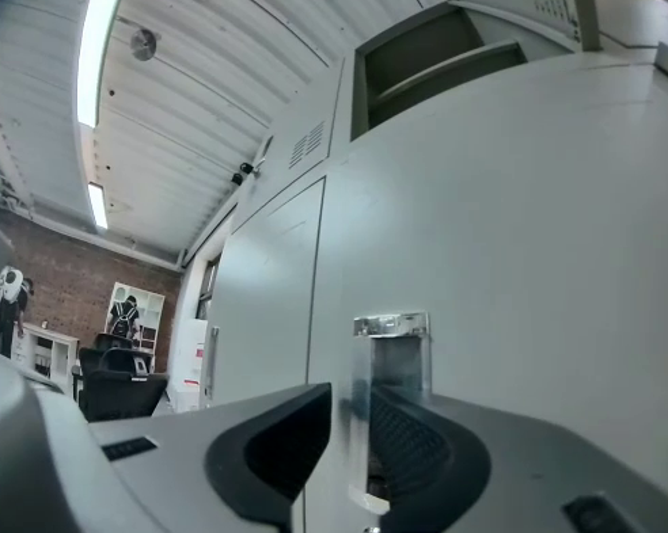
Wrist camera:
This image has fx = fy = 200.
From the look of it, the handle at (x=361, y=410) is 11 centimeters from the camera.
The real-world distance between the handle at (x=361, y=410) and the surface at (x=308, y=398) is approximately 5 centimeters.
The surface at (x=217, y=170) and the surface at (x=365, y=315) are 258 centimeters apart.
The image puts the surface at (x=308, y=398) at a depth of 9 centimeters.
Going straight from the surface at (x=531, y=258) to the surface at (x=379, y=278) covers 8 centimeters.
